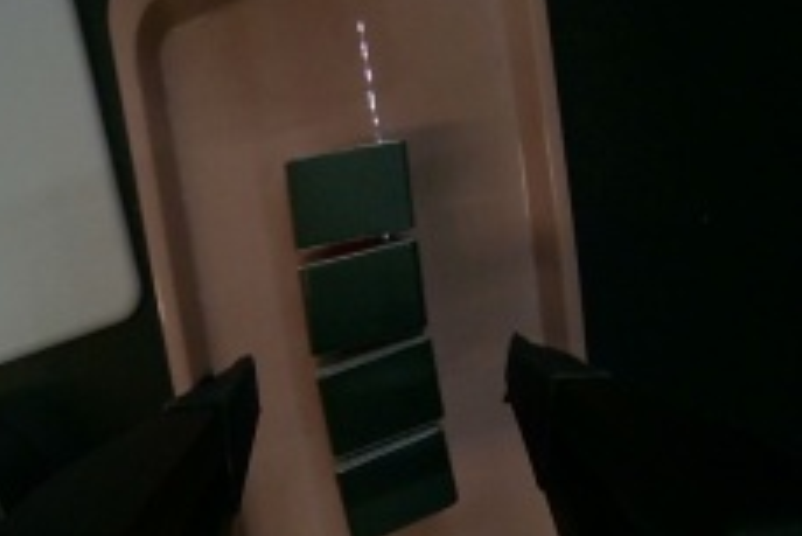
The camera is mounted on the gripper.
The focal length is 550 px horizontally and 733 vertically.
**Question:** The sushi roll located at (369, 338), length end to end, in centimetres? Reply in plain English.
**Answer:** The physical length of the sushi roll located at (369, 338) comes to roughly 3.8 cm.

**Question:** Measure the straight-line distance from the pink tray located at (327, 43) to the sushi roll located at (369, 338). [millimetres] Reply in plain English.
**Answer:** The sushi roll located at (369, 338) lies at a distance from the pink tray located at (327, 43) of about 86 mm.

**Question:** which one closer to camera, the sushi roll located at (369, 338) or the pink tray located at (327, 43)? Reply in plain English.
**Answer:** Of the pink tray located at (327, 43) and the sushi roll located at (369, 338), the one nearer the lens is the sushi roll.

